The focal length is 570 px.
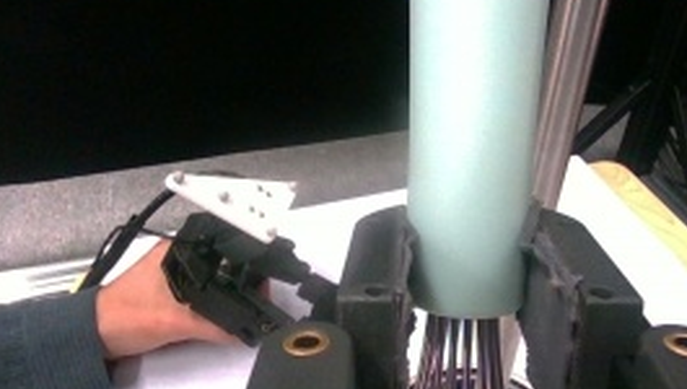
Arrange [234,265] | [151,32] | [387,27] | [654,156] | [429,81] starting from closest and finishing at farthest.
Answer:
1. [429,81]
2. [234,265]
3. [151,32]
4. [387,27]
5. [654,156]

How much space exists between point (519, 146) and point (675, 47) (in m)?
1.528

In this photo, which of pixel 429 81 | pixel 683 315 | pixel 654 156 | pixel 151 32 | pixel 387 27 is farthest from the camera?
pixel 654 156

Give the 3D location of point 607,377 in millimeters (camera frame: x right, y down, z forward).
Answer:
(36, 25, 71)

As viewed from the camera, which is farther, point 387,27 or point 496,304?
point 387,27

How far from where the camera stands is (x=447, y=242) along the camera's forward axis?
0.095 metres

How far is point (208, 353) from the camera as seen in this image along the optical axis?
0.442 metres

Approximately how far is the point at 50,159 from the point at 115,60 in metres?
0.291

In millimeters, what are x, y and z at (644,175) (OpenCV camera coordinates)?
(882, -59, 1569)

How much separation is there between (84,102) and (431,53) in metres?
1.319

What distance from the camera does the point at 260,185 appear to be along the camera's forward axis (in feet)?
1.225

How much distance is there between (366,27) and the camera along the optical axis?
133.1 centimetres

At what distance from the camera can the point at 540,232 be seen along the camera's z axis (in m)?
0.093

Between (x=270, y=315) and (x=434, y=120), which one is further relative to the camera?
(x=270, y=315)

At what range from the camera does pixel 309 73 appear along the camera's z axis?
53.86 inches

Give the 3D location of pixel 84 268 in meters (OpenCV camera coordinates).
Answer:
(-0.597, 0.174, 1.376)

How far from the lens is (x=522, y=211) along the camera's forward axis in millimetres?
96

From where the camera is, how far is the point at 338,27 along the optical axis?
1313 millimetres

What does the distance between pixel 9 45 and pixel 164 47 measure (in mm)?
273

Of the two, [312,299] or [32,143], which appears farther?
[32,143]

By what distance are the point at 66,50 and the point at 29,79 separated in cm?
9.7

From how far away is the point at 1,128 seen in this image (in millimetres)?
1263

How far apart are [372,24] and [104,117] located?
62.8 cm
